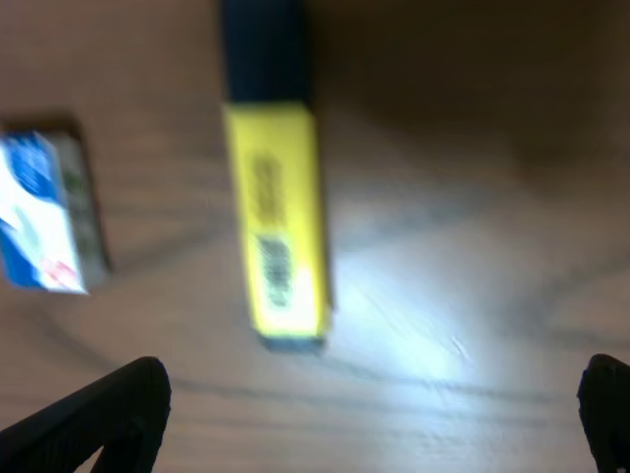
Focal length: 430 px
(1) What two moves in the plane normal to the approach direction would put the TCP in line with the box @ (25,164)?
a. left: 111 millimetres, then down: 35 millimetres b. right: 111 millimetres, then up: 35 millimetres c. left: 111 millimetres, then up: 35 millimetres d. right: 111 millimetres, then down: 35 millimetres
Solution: c
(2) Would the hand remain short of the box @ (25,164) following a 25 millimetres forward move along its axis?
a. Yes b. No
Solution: a
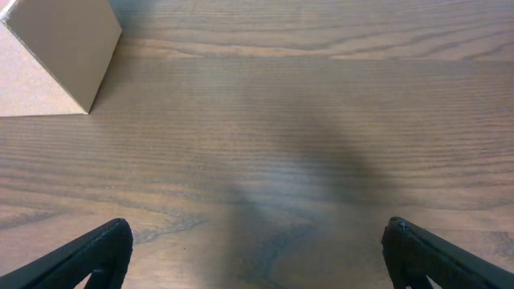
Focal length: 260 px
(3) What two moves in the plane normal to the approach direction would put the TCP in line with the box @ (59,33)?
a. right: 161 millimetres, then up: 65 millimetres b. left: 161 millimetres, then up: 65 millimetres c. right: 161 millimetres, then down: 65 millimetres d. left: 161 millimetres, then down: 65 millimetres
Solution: b
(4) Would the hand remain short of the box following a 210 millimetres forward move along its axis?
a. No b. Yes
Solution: a
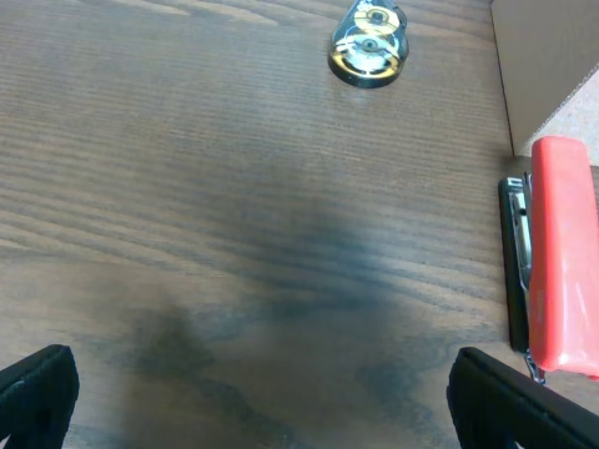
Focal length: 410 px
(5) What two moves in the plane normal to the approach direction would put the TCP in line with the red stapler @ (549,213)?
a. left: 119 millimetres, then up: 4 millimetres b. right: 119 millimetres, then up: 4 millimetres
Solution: b
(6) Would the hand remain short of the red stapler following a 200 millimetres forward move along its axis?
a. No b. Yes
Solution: a
